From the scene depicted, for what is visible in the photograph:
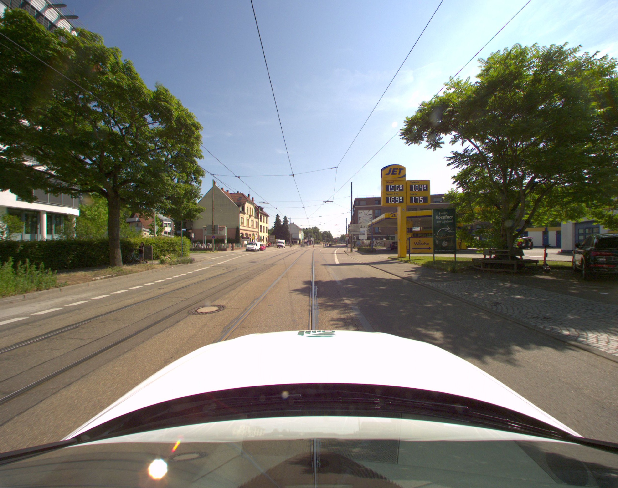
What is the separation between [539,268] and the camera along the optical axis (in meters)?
9.93

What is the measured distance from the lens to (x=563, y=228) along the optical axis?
24419 millimetres

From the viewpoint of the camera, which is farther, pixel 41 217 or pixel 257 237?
pixel 257 237

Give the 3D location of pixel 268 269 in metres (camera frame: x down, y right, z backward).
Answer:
(1.51, -2.59, -13.23)

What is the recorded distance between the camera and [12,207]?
16907 mm

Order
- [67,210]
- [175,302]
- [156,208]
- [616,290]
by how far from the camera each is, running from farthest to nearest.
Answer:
[67,210]
[156,208]
[616,290]
[175,302]

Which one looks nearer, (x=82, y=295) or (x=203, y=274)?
(x=82, y=295)

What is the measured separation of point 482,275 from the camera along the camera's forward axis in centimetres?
957

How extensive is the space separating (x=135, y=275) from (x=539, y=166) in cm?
1730

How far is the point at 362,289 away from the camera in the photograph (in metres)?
7.44

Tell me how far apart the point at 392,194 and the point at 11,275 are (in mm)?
21086

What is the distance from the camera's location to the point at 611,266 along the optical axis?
23.8 feet

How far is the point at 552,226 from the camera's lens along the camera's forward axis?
144 feet

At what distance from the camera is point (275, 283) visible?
8733mm

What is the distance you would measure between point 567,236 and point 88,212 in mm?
50037

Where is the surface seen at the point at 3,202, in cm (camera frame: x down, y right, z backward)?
(-273, -2146, -1603)

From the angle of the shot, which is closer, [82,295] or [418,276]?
[82,295]

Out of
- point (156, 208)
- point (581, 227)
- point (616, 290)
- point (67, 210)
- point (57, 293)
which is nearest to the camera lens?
point (616, 290)

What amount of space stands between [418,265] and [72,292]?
52.1 feet

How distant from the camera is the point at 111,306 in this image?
552cm

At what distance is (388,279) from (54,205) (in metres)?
26.8

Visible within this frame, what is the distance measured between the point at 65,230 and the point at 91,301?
19586 mm

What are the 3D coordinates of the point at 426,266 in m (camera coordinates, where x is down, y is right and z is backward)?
(1.37, 6.49, -13.21)
